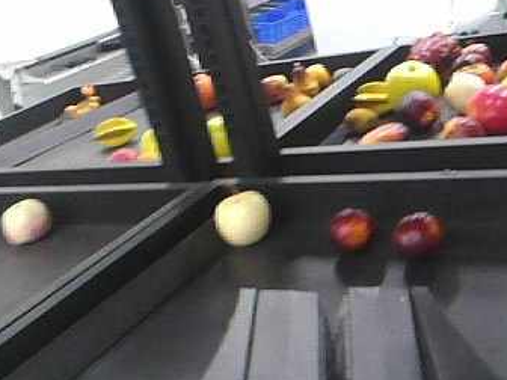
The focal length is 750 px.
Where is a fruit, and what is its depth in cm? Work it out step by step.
Position in the image: (242, 214)
Edges: (218, 231), (269, 206)
Size in pixels = √((269 - 218)² + (231 - 206)²) = 57 px
True size ≈ 8.5 cm
Distance from the camera = focal length · true size / size in pixels = 750 · 8.5 / 57 = 111.8 cm
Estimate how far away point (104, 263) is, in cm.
100.5
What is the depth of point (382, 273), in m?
0.952
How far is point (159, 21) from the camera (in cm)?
122.0
